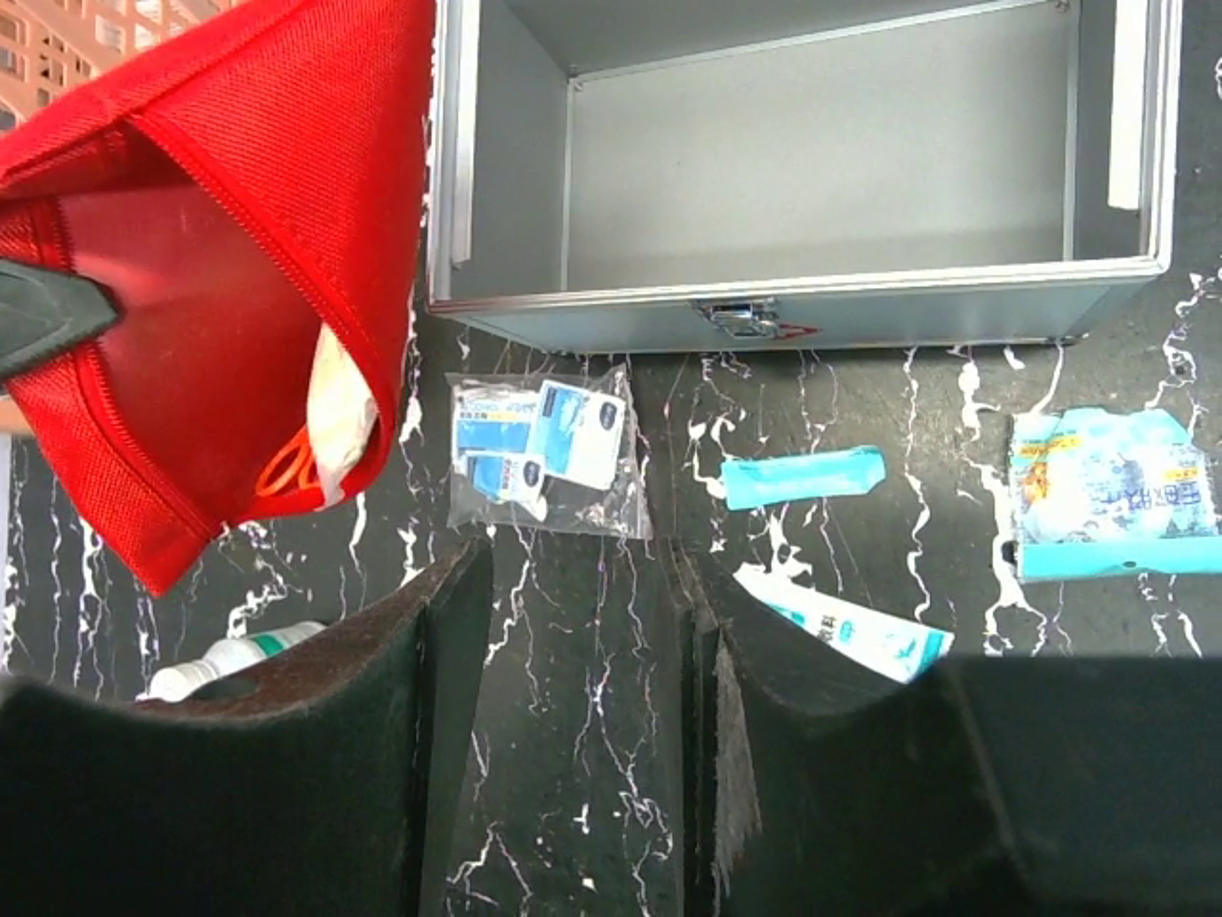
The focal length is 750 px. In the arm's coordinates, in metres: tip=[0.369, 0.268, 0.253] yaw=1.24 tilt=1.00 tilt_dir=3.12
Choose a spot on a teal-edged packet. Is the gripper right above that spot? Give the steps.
Teal-edged packet: pixel (1110, 488)
Going straight down, the gripper lands at: (787, 521)
Offset right in the image ~ 0.133 m
Offset up in the image ~ 0.015 m
Image right, in the arm's axes = (cos(yaw), sin(yaw)) = (cos(1.24), sin(1.24)) = (0.325, 0.946)
Image up, in the arm's axes = (-sin(yaw), cos(yaw)) = (-0.946, 0.325)
Move = offset right * image right + offset up * image up = 0.133 * (0.325, 0.946) + 0.015 * (-0.946, 0.325) = (0.029, 0.131) m
Target = tip + move = (0.369, 0.268) + (0.029, 0.131) = (0.398, 0.399) m
Length of the move = sqrt(0.029**2 + 0.131**2) = 0.134 m
Lined up (within 0.02 m)? 0.134 >= 0.02, so no
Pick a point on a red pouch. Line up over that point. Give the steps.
Red pouch: pixel (231, 180)
Going straight down, the gripper lands at: (787, 521)
Offset right in the image ~ -0.074 m
Offset up in the image ~ 0.080 m
Image right, in the arm's axes = (cos(yaw), sin(yaw)) = (cos(1.24), sin(1.24)) = (0.325, 0.946)
Image up, in the arm's axes = (-sin(yaw), cos(yaw)) = (-0.946, 0.325)
Move = offset right * image right + offset up * image up = -0.074 * (0.325, 0.946) + 0.080 * (-0.946, 0.325) = (-0.100, -0.044) m
Target = tip + move = (0.369, 0.268) + (-0.100, -0.044) = (0.269, 0.224) m
Length of the move = sqrt((-0.100)**2 + (-0.044)**2) = 0.109 m
Already lined up (within 0.02 m)? 0.109 >= 0.02, so no
